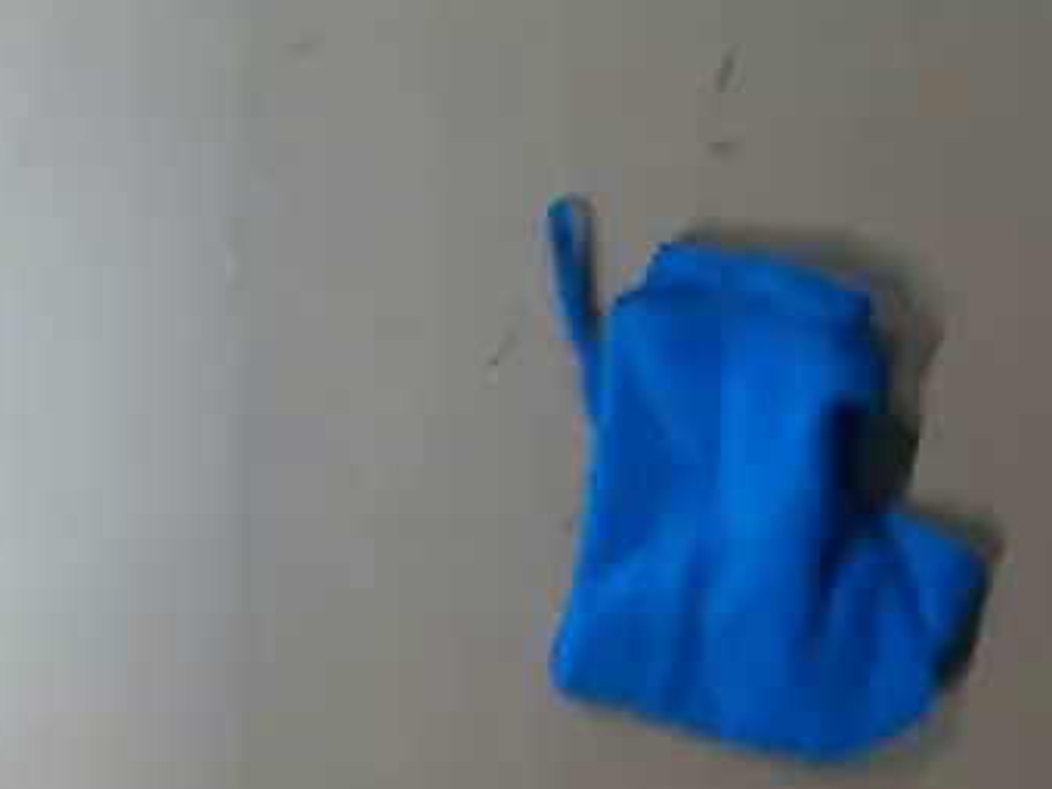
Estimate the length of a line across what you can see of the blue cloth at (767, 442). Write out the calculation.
Physical span: about 15.1 cm
Edges: (765, 258), (772, 750)
Span in pixels = sqrt((772 - 765)^2 + (750 - 258)^2) = 492 px
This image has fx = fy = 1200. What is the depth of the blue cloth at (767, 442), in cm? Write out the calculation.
Depth = focal length * physical span / span in pixels = 1200 * 15.1 / 492 = 36.8 cm
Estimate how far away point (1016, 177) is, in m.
0.341
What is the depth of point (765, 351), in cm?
33.3
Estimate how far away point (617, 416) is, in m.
0.350
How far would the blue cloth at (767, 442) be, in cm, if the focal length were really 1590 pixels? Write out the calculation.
Depth = focal length * physical span / span in pixels = 1590 * 15.1 / 492 = 48.8 cm
